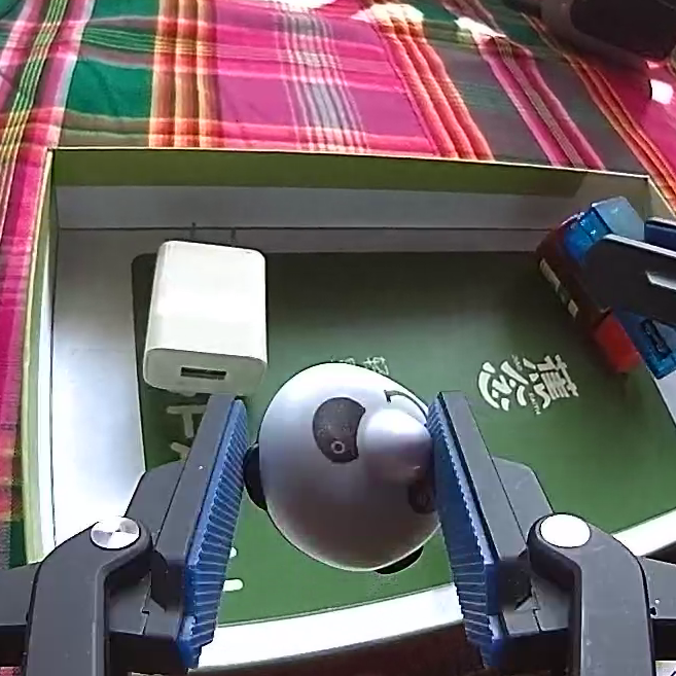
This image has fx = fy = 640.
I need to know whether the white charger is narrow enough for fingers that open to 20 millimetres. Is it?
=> No
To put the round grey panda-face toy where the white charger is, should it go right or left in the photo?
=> Left
